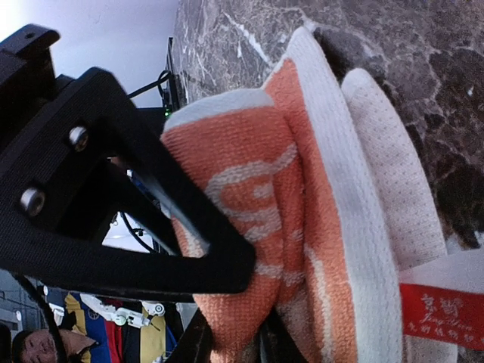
<question>Counting everything to the gripper's left as seen by the camera, is the red label @ x=437, y=314 one of the things counted?</question>
<answer>no</answer>
<question>Of the two upright gridlines in a rule-of-thirds overlay, which one, left or right, is more distant from the red label @ x=437, y=314?</question>
<answer>left</answer>
